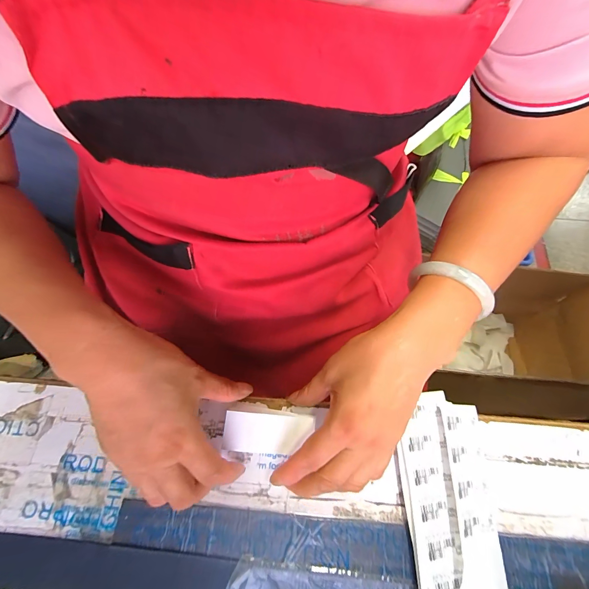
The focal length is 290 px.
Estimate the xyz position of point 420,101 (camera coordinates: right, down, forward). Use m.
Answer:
(0.083, -0.127, 0.188)

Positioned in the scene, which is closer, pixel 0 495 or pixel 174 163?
pixel 174 163

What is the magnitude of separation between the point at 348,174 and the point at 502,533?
0.329 meters

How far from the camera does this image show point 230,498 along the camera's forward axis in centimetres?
25.1

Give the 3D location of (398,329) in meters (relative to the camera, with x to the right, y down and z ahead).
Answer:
(0.080, 0.027, 0.219)

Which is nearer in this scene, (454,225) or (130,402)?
(130,402)

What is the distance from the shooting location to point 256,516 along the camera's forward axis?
247 mm

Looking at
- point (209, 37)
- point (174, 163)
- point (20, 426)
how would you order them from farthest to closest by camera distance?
1. point (20, 426)
2. point (174, 163)
3. point (209, 37)

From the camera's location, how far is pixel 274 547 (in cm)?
23.9

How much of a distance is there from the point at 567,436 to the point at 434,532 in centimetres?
16.4

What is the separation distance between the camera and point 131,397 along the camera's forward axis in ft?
0.626

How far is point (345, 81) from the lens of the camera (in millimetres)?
166

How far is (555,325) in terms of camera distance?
0.861 metres

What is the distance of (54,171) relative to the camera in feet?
1.741

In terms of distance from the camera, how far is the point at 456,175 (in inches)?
35.48

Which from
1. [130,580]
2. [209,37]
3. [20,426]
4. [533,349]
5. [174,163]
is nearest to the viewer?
[209,37]

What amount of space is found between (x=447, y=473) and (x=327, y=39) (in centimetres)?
32.5

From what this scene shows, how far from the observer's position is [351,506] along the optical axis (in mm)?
251

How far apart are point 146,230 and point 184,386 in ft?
0.506

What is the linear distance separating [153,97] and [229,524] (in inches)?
12.42

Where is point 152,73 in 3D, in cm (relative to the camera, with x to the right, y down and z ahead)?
(-7.1, -11.2, 14.4)

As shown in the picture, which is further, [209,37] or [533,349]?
[533,349]

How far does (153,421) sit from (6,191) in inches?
9.05
